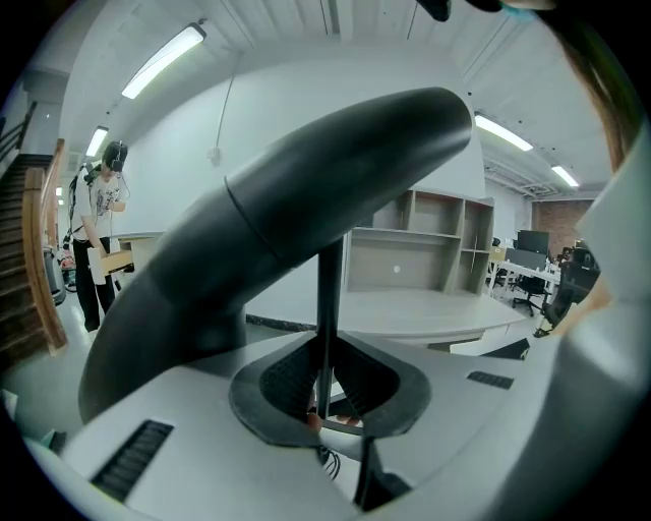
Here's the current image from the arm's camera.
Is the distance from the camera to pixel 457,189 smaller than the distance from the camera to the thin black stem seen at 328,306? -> No
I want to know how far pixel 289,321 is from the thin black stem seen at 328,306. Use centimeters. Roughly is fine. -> The distance is about 108 cm.
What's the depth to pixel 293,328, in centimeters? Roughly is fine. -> I'd estimate 105 cm.
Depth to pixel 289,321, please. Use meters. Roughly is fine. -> I'd say 1.06 m.
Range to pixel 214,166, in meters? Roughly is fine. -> Approximately 0.91 m.
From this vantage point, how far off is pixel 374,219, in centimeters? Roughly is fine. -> Close to 83 cm.
